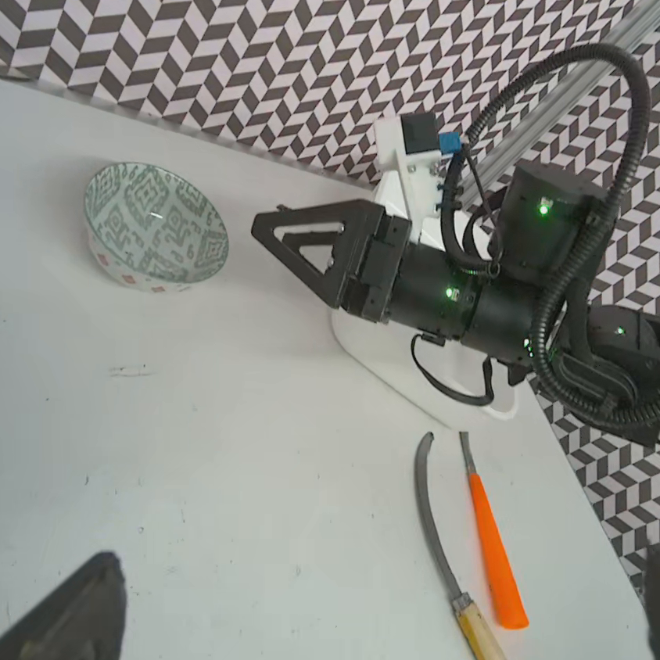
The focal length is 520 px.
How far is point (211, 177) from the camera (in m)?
0.613
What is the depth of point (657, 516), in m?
0.767
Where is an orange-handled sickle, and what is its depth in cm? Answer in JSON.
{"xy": [510, 611], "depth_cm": 50.4}
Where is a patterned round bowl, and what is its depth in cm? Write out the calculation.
Location: (155, 227)
Edges: (156, 166), (156, 292)
Apparent size = 292 - 166 = 126 px
Physical size ~ 11.1 cm
Distance from the camera = focal length * physical size / apparent size = 520 * 11.1 / 126 = 45.8 cm
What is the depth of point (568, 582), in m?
0.609
